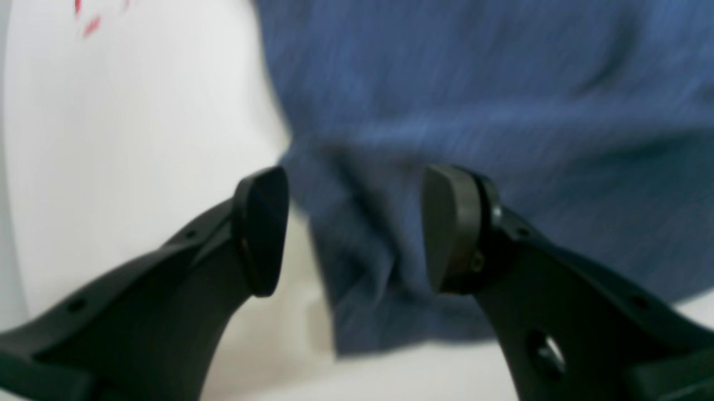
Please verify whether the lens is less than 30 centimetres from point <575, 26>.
Yes.
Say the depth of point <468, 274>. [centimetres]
8.6 centimetres.
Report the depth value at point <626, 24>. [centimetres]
14.1 centimetres.
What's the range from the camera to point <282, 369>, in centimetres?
20.7 centimetres.
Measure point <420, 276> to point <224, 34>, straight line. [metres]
0.215 metres.
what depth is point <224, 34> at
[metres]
0.216 metres.
